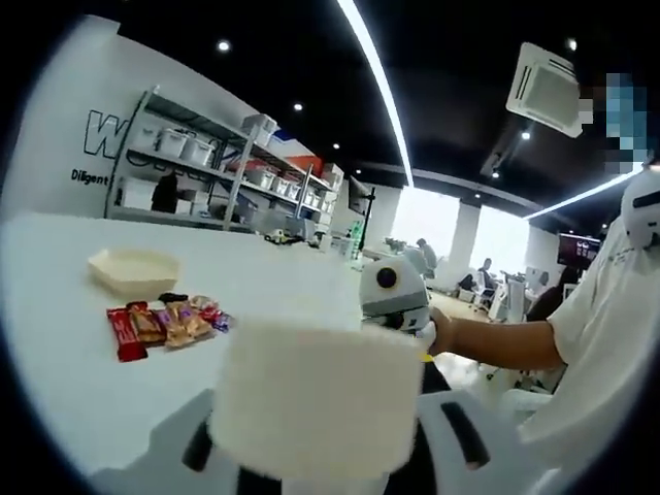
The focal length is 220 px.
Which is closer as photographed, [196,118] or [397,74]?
[196,118]

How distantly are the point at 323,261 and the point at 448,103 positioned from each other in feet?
9.072

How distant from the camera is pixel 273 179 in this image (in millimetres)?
2998

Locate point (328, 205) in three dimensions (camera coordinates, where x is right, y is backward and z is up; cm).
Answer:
(-13.9, -483.1, 95.7)

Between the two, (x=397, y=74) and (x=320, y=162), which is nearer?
(x=397, y=74)

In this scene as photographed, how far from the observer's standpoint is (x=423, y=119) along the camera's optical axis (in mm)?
2754

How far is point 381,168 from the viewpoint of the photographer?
5293 mm

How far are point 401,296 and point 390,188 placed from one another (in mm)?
5897

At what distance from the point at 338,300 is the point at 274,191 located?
2.830 meters

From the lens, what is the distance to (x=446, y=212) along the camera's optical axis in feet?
16.331

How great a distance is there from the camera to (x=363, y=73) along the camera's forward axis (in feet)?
6.614

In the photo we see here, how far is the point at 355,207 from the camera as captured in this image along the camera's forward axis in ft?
7.048

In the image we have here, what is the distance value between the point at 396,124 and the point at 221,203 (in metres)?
2.684

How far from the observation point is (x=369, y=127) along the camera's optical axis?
3398 mm

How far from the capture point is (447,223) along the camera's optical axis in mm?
4940

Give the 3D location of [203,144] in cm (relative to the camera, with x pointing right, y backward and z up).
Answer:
(-133.5, -174.2, 105.4)

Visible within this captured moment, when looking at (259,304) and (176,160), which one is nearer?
(259,304)
